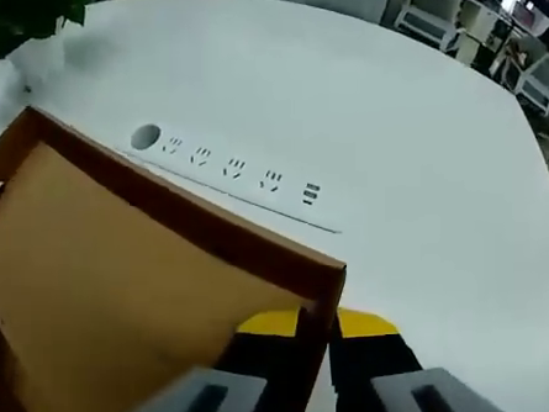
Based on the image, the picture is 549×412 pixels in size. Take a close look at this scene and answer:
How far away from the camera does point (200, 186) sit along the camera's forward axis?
0.848 feet

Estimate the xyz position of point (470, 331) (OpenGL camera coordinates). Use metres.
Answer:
(0.196, -0.136, -0.189)

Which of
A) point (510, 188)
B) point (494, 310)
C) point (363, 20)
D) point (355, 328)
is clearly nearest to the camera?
point (355, 328)

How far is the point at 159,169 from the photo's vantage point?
0.266 meters

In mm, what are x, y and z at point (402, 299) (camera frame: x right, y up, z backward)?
(117, -89, -210)

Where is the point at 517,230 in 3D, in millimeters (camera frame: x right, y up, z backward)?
(341, -42, -247)

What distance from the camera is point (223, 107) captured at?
315 mm

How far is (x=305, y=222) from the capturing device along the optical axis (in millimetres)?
246

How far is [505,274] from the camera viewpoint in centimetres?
21.7

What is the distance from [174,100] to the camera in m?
0.321

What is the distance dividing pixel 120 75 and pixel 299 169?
0.364m

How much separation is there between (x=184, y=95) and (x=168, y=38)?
227 millimetres

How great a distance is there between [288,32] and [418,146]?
349 mm

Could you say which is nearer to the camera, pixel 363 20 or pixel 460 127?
pixel 460 127

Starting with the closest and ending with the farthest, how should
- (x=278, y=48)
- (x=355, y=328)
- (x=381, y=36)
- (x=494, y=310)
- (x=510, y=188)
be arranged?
(x=355, y=328) < (x=494, y=310) < (x=510, y=188) < (x=278, y=48) < (x=381, y=36)

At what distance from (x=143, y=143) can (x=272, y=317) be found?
0.272 meters

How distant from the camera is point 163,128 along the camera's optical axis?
0.295 metres

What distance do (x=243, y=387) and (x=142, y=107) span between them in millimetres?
362

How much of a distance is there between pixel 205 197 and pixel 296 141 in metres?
0.123

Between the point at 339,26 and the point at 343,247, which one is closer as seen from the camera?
the point at 343,247

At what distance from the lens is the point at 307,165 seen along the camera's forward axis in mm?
277

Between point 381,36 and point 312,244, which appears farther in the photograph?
point 381,36

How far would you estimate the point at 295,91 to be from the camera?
33.9 cm
